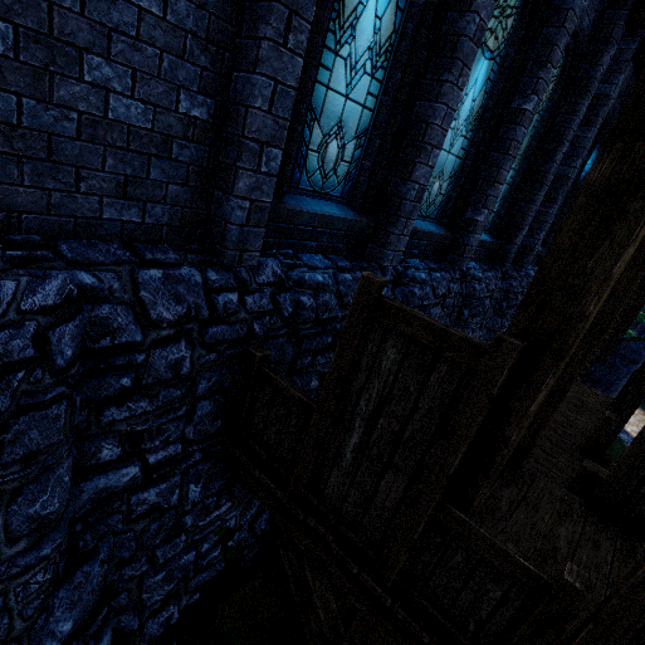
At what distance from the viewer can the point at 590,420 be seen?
10.9 m

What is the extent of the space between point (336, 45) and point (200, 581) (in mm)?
6190

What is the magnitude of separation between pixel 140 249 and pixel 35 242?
0.79 meters

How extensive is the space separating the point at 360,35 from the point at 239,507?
565 centimetres

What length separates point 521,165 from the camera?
994 centimetres

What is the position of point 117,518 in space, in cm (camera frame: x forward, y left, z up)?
(339, 186, -178)

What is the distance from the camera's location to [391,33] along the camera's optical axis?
5.00 m

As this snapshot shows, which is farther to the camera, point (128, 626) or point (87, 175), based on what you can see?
point (128, 626)

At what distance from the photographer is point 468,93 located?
686cm

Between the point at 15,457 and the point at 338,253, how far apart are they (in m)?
4.58

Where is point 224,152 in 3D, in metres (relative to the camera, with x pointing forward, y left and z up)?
(3.74, 0.92, 1.54)

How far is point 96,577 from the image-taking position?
315cm

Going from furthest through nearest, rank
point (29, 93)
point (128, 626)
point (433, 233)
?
1. point (433, 233)
2. point (128, 626)
3. point (29, 93)

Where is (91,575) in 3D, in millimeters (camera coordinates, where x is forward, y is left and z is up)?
(3111, 1953, -2130)

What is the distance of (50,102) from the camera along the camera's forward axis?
8.87 ft

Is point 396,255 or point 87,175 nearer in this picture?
point 87,175

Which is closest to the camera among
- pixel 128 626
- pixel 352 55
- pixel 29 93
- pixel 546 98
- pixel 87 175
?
pixel 29 93

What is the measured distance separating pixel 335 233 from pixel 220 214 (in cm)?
216

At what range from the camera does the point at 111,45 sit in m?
2.85

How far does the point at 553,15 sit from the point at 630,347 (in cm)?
1612

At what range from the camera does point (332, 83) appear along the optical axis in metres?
4.63

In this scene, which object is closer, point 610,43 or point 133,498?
point 133,498

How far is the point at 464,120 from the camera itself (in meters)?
7.13
